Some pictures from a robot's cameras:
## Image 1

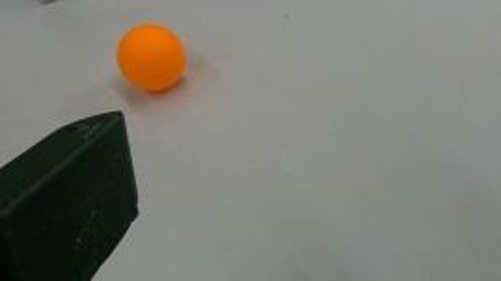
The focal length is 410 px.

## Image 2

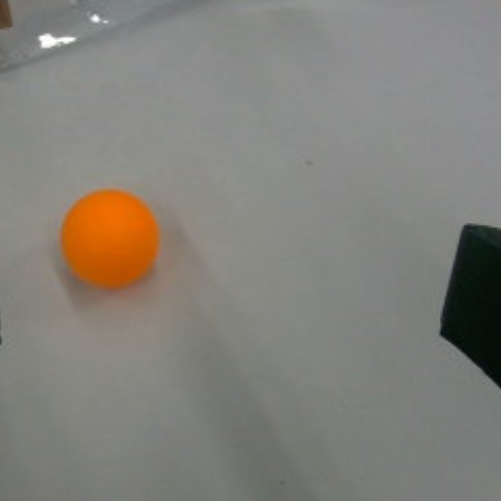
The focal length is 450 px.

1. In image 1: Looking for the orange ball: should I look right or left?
Left.
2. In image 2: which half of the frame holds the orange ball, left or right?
Left.
